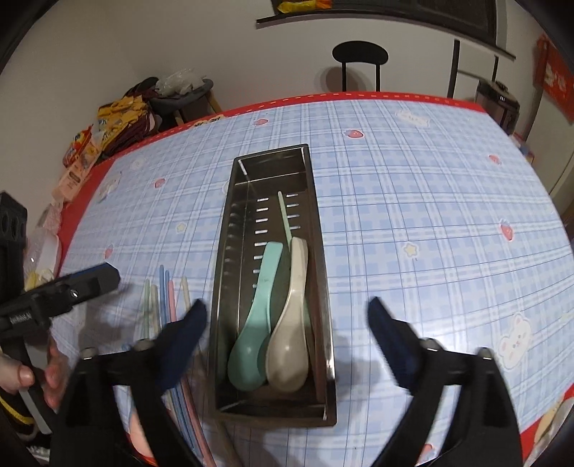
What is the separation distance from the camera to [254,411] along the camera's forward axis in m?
0.135

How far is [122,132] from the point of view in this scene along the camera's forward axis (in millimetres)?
600

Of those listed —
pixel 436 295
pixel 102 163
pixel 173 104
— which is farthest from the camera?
pixel 173 104

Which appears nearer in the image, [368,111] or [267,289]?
[267,289]

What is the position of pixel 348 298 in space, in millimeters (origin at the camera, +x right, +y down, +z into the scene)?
(58, 54, 193)

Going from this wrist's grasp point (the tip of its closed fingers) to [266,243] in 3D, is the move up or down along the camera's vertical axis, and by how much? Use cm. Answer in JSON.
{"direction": "up", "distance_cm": 3.2}

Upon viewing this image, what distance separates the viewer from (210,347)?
15.5cm

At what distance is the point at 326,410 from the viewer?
11.4 centimetres

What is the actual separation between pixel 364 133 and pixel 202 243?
11.49 inches

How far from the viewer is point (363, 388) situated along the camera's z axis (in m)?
0.148

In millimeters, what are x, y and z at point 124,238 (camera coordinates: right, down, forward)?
(-276, -1, 304)

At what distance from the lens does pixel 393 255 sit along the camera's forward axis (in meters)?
0.203

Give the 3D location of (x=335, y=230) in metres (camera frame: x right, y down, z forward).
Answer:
(0.053, -0.009, 0.232)

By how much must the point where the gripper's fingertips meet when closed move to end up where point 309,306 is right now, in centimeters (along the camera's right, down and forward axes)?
(2.0, 2.5, 6.5)

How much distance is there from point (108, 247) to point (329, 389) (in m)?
0.405

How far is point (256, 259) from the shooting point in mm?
233

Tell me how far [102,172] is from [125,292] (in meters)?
0.510

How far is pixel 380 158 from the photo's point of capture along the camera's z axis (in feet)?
0.897

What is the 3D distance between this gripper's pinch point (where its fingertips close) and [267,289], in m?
0.067

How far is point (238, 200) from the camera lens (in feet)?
0.821

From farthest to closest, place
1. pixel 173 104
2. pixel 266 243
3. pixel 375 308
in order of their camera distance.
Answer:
pixel 173 104
pixel 266 243
pixel 375 308

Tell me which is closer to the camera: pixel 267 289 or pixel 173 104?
pixel 267 289

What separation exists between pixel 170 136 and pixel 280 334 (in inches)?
20.82

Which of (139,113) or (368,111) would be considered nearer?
(368,111)

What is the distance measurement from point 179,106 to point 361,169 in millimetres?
933

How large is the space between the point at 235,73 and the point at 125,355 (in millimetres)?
1265

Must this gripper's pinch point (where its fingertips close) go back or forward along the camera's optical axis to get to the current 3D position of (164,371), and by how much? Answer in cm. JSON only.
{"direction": "back", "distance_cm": 6.8}
